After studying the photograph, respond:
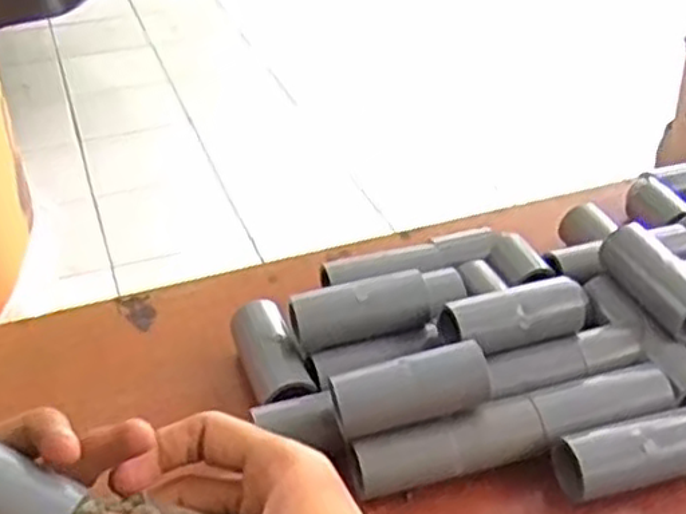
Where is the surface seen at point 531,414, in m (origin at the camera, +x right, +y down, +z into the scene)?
(0.086, 0.072, 0.389)

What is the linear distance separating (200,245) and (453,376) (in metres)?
1.426

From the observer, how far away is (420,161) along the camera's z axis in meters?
1.942

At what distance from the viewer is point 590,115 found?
1905 millimetres

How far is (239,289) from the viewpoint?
50.2cm

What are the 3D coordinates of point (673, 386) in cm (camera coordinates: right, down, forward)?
(15.7, 6.2, 40.5)

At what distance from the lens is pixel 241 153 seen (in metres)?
2.048

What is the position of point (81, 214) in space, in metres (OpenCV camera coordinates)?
(-0.585, -0.094, 1.871)

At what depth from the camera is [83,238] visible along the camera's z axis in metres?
1.796

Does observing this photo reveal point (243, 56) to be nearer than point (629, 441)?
No

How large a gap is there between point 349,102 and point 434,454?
1.882 m

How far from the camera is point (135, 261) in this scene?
5.652ft

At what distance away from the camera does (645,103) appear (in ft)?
5.999

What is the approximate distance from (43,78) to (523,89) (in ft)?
4.633

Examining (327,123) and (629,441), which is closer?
(629,441)

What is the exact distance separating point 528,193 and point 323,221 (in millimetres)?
487

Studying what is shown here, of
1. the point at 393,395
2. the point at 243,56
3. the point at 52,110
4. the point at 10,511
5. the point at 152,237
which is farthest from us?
the point at 243,56

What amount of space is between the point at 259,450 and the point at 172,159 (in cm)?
183.4

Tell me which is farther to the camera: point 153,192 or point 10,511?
point 153,192

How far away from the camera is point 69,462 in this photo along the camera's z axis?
287mm

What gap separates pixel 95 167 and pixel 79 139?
16.0cm

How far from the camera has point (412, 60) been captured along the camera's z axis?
7.308 feet

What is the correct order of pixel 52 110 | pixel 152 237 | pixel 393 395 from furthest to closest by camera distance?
pixel 52 110
pixel 152 237
pixel 393 395
